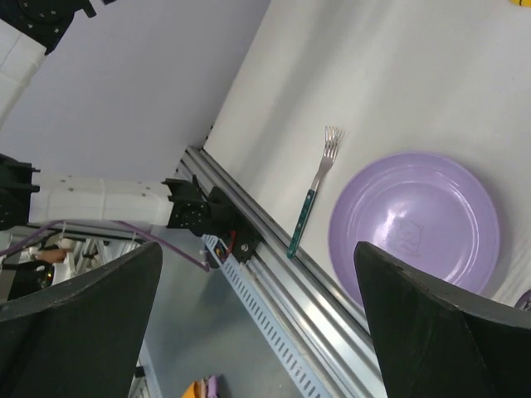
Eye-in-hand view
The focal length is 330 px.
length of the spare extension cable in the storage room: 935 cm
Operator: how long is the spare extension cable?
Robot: 935 cm
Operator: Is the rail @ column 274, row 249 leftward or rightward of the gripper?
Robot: right
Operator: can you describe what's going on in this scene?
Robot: a purple plate and a fork with a dark green handle sit on a white tabletop, with the dark gripper fingers poking in at the bottom. off to the left is a white and black robot arm, next to metal rails along the table's edge. the grey floor is visible below, with some clutter on it.
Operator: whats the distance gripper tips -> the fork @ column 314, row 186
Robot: about 37 cm
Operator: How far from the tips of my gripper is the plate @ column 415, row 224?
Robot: about 30 cm
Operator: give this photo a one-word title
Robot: tableware
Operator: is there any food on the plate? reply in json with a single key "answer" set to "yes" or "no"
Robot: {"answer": "no"}
